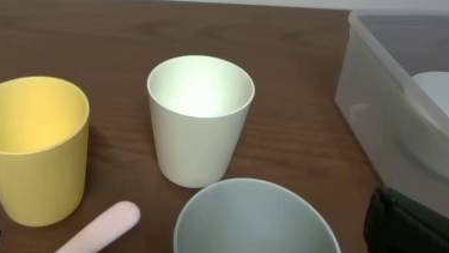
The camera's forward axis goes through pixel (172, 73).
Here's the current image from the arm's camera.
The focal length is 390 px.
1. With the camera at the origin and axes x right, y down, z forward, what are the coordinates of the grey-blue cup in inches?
(1.8, 3.7, 8.6)
